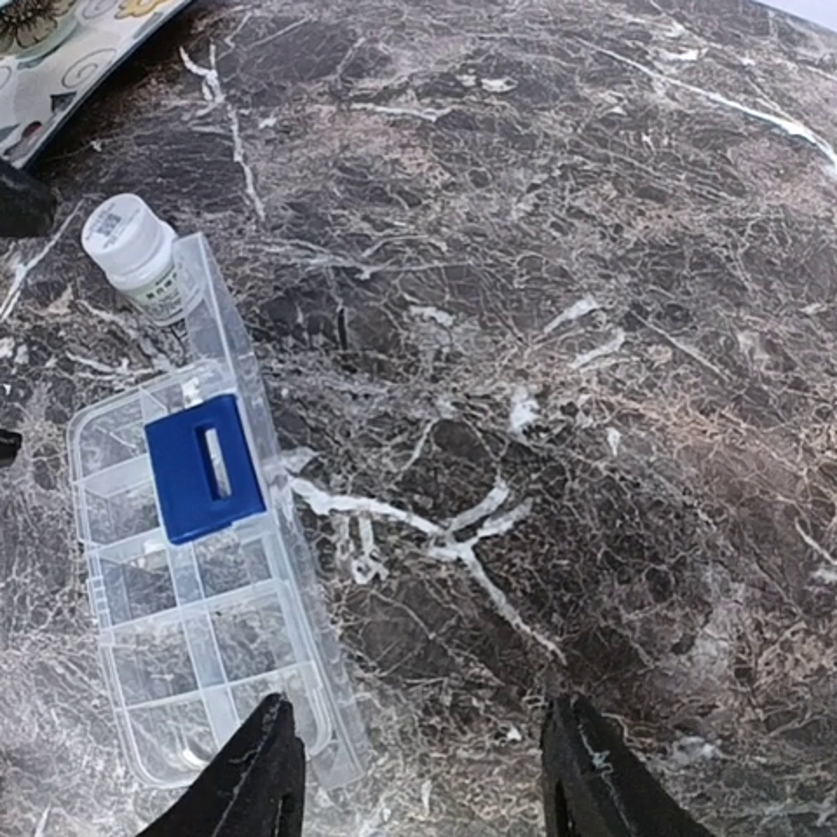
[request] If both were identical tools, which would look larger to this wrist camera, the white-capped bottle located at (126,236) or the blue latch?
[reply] The blue latch
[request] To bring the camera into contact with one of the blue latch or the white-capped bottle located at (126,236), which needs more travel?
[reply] The white-capped bottle
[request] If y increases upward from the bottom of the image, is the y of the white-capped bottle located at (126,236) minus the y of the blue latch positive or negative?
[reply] Positive
